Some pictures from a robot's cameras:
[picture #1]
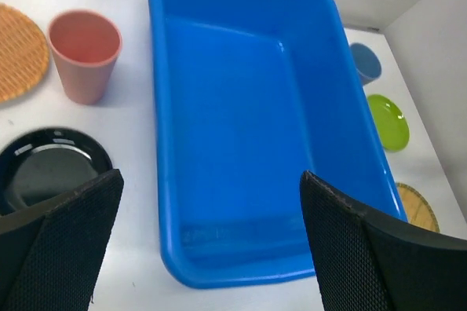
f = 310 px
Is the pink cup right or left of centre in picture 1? left
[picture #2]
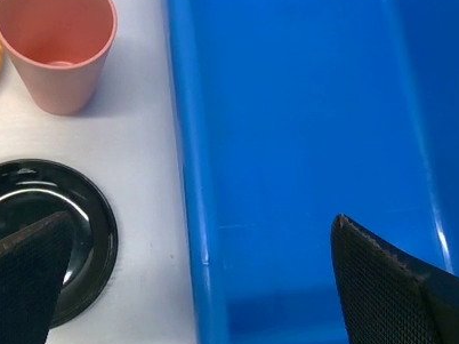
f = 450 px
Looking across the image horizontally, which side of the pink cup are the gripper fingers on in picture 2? right
